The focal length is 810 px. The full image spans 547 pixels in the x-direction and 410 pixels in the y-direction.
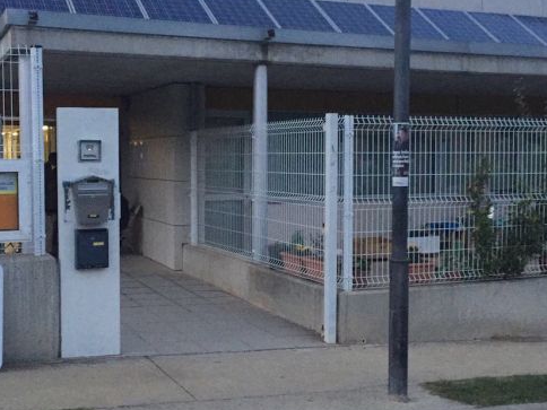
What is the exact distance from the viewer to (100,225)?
7.40 m

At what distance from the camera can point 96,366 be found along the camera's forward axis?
720 cm

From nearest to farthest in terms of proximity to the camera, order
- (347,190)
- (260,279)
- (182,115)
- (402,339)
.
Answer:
(402,339), (347,190), (260,279), (182,115)

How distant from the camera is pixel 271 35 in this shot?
33.0ft

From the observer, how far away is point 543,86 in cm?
1340

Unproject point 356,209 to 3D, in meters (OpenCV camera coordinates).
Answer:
(0.88, 0.05, 8.58)

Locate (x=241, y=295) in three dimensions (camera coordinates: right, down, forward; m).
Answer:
(-0.42, 1.19, 10.62)

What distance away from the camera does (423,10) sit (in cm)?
1503

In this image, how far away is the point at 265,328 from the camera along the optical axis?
9.00 metres

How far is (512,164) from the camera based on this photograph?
9.29m

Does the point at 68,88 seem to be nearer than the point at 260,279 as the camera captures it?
No

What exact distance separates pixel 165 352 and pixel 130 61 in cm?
409

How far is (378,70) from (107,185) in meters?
5.09

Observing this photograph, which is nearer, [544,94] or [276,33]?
[276,33]

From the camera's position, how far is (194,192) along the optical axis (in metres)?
12.7

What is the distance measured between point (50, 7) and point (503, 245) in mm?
6855

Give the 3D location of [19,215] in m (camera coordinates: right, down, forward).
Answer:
(-2.32, 0.09, 7.30)

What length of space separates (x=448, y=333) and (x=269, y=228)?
8.29 ft

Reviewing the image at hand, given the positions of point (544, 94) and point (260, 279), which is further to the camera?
point (544, 94)

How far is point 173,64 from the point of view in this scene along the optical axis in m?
10.5

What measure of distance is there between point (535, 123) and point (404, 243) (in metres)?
3.65

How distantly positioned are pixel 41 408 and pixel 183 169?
24.1 feet

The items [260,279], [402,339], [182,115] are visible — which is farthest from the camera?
[182,115]
